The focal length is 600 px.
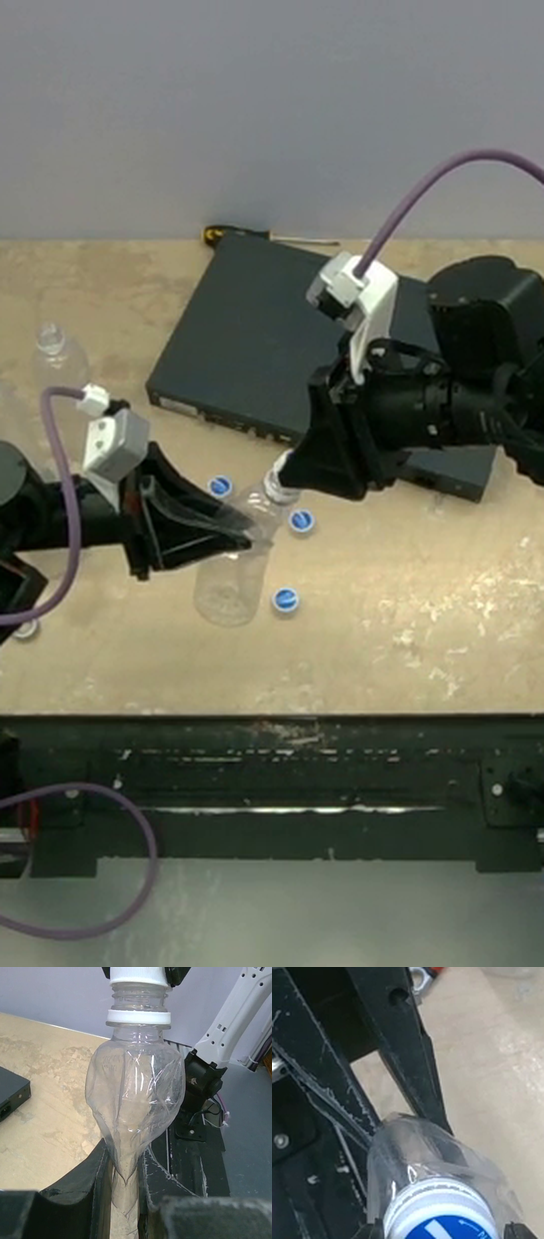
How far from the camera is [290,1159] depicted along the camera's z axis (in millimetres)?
581

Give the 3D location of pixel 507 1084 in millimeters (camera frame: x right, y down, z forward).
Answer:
(88, -17, 528)

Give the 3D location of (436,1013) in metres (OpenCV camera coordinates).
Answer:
(0.028, -0.085, 0.573)

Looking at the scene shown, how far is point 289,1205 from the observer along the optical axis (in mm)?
570

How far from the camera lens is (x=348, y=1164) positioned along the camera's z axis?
22.20 inches

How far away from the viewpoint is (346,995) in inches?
9.45

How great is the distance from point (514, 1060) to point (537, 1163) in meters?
0.095

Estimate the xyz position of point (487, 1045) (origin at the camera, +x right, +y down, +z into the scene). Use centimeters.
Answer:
(7.3, -5.3, 54.5)

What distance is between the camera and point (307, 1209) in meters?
0.565

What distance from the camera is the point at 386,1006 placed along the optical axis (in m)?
0.222

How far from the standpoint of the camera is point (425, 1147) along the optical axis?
198 millimetres

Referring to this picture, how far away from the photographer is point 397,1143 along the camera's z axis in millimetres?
210

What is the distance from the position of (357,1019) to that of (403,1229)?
0.439ft

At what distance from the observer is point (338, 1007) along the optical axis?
9.59 inches

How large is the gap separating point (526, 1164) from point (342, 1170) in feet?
0.563

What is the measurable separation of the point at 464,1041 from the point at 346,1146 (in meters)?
0.150

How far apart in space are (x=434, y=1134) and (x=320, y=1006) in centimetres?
7.3
